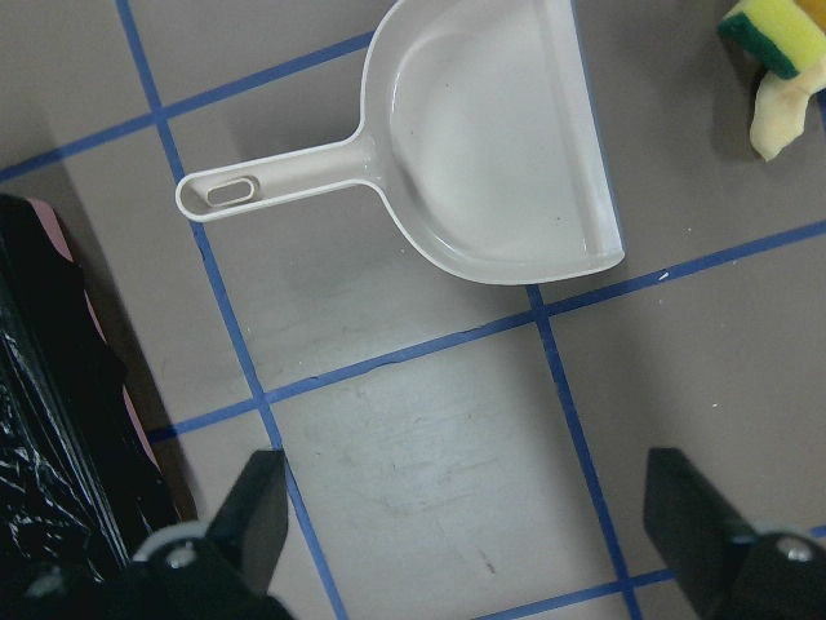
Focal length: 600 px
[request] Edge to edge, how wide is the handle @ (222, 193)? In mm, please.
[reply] approx. 29 mm
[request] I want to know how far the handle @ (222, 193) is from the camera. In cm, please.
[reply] approx. 38.2 cm
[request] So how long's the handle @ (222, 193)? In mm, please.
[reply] approx. 129 mm
